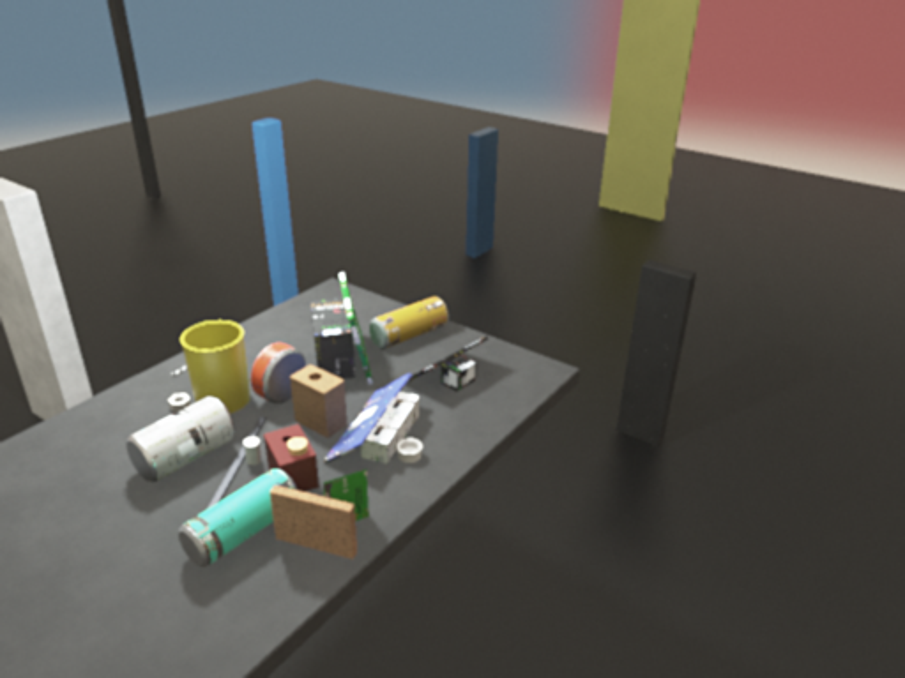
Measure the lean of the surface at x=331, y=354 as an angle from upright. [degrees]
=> ~0 degrees.
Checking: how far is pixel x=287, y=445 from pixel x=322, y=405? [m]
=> ~0.093 metres.
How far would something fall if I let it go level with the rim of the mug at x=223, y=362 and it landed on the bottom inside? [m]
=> ~0.108 metres.
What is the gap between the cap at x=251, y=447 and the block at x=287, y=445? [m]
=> ~0.015 metres.
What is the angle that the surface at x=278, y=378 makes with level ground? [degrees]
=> ~89 degrees.
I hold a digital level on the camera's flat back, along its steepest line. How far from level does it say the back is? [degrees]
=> ~59 degrees.
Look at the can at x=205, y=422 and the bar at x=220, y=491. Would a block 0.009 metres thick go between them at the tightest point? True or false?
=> True.
